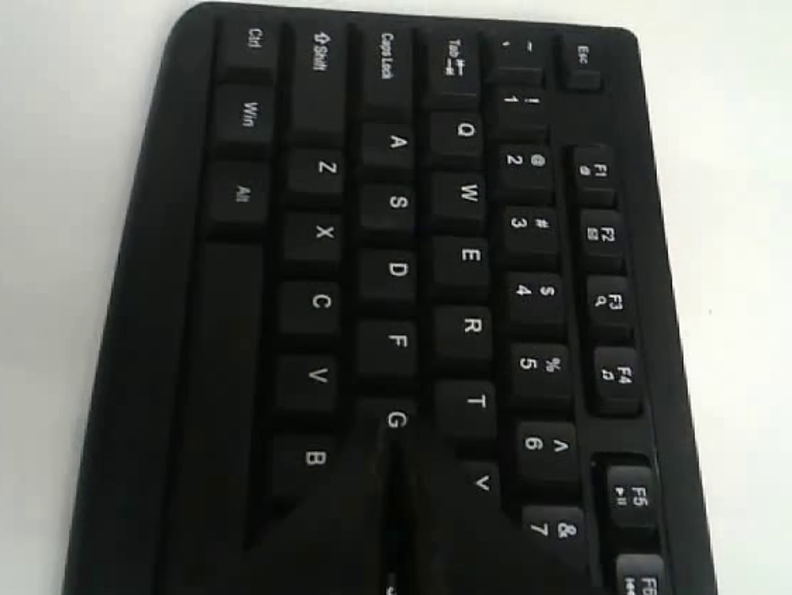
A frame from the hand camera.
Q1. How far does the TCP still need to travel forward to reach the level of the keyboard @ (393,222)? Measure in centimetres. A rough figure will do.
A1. approximately 7 cm

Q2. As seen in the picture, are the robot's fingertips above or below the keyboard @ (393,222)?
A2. below

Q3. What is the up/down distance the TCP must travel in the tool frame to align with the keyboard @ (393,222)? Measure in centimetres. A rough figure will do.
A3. 3 cm up

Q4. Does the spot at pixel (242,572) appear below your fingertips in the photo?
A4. yes

